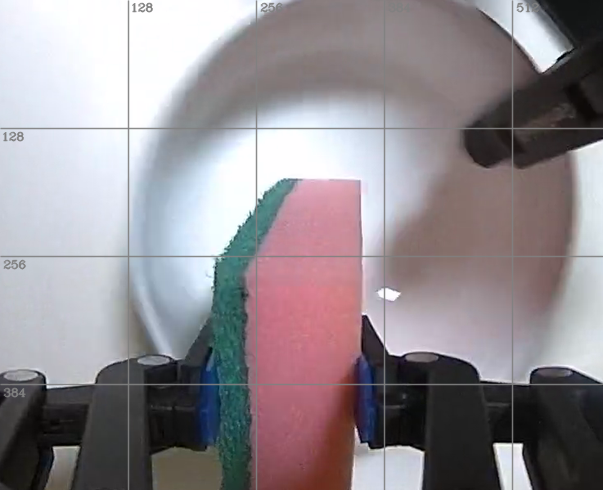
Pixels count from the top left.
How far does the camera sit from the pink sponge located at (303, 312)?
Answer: 115 mm.
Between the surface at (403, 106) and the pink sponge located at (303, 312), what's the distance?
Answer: 145 mm.
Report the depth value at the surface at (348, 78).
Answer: 232 mm.
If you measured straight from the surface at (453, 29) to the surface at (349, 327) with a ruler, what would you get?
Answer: 123 mm.
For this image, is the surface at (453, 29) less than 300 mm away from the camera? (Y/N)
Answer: Y.
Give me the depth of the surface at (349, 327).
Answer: 116 mm.
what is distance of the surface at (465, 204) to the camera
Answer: 247 mm.
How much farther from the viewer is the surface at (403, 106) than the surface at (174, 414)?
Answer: 140 mm.
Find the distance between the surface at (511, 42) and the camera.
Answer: 184 mm.
